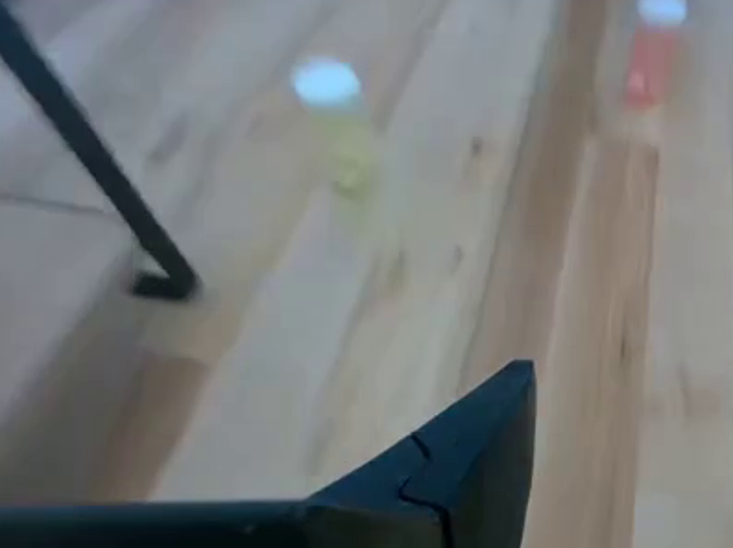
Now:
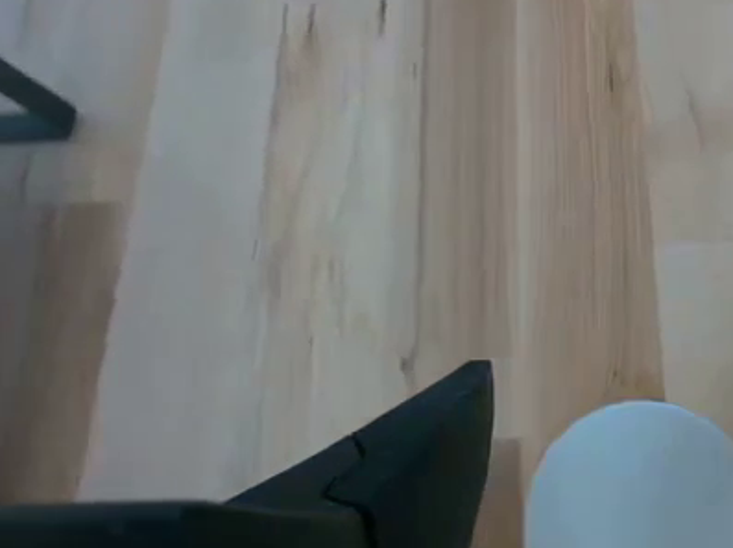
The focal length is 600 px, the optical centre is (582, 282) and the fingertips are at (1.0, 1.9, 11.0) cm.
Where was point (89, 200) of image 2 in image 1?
[184, 354]
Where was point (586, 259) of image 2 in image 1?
[580, 490]
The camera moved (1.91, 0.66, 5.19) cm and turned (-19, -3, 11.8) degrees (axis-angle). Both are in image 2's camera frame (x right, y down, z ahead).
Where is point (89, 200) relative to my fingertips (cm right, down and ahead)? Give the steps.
In image 1: (184, 354)
Lens distortion: small
Without the rotation = (184, 354) rotated by (19, 3, -11.8) degrees = (232, 230)
Shift in x = 232 - 89 = 143 px
Pixels from centre = 232 - 582 = -350 px
Depth = (focal length * move right - pixels from centre * move ahead) / shift = (600 * 1.91 - (-350) * 5.19) / 143 = (1146 - (-1816.5)) / 143 = 2962.5 / 143 = 20.7 cm
Right of the camera ~ -17.2 cm
Down from the camera ~ -2.9 cm
Offset = (right, down, depth) - fingertips = (-17.2, -2.9, 20.7) - (1.0, 1.9, 11.0) = (-18.2, -4.8, 9.7) cm
Between the fingers? no
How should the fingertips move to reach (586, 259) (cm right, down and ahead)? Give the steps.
In image 1: (580, 490)
Lens distortion: small
Without the rotation = (580, 490) rotated by (19, 3, -11.8) degrees = (631, 278)
Shift in x = 631 - 586 = 45 px
Pixels from centre = 631 - 582 = 49 px
Depth = (focal length * move right - pixels from centre * move ahead) / shift = (600 * 1.91 - 49 * 5.19) / 45 = (1146 - 254.31) / 45 = 891.69 / 45 = 19.8 cm
Right of the camera = (x - centre x) * depth / focal length = (586 - 582) * 19.8 / 600 = 0.1 cm
Down from the camera = (y - centre y) * depth / focal length = (259 - 282) * 19.8 / 600 = -0.8 cm
Offset = (right, down, depth) - fingertips = (0.1, -0.8, 19.8) - (1.0, 1.9, 11.0) = (-0.9, -2.7, 8.8) cm
Between the fingers? no
